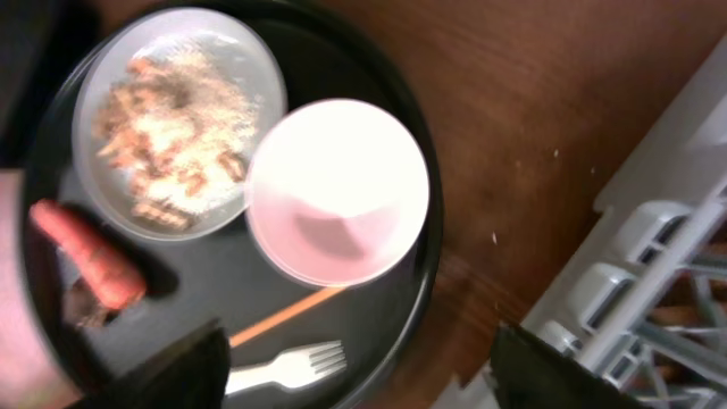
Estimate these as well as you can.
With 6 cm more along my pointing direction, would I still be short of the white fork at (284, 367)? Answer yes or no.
Yes.

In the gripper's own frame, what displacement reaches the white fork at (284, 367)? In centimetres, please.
Left 5.7 cm, down 15.2 cm, forward 12.4 cm.

